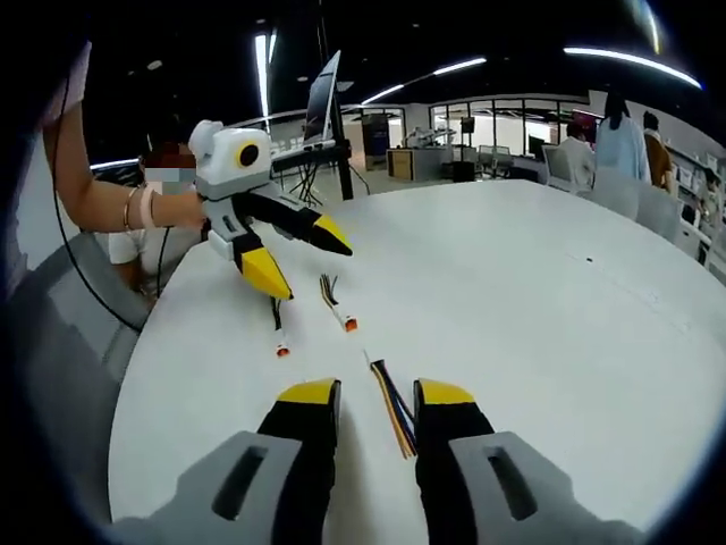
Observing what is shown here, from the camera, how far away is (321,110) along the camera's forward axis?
0.492m

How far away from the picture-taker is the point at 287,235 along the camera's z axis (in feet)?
0.805

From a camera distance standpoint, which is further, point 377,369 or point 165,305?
point 165,305

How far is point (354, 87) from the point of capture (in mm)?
4213

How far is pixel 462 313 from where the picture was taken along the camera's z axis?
0.194m

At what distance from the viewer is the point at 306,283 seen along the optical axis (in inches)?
10.27

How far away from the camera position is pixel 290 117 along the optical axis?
15.263 ft

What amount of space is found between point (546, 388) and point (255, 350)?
223 millimetres

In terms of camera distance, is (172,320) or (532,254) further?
(532,254)

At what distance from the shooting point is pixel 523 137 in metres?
3.610

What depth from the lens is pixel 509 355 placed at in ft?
0.484

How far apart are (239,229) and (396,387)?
0.592 ft

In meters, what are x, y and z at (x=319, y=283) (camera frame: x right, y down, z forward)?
(-0.055, 0.007, 0.259)

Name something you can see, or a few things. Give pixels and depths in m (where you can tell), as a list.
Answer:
- flat multicolour cable (394, 408)
- stand (345, 170): 0.695 m

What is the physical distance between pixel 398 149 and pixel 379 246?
498.8cm

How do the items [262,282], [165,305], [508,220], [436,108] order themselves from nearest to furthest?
1. [262,282]
2. [165,305]
3. [508,220]
4. [436,108]

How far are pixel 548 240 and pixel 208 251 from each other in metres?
0.621

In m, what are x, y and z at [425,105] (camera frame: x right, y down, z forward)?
(1.492, -4.576, 5.054)
